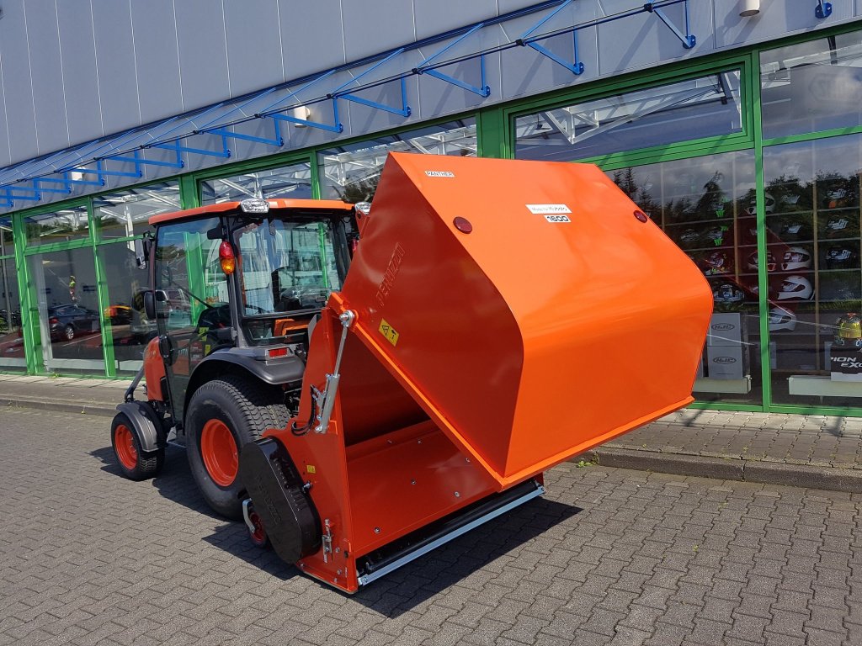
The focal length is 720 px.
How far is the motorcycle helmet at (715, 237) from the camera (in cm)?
692.6
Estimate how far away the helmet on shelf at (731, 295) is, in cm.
690.6
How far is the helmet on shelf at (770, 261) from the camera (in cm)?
670.3
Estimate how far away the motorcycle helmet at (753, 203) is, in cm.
660.5
